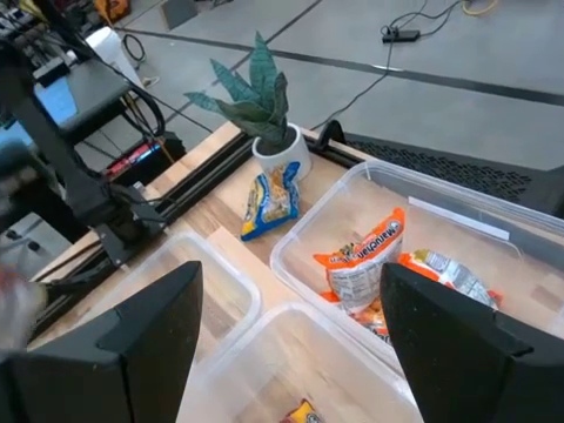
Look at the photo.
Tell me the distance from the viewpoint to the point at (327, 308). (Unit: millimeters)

around 364 millimetres

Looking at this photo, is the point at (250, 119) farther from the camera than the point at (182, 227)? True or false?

false

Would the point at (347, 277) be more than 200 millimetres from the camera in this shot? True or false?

true

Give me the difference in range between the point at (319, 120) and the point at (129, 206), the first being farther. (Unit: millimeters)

around 1873 millimetres

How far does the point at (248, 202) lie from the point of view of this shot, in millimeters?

around 750 millimetres

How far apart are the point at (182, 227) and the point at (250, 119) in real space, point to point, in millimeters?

around 281 millimetres

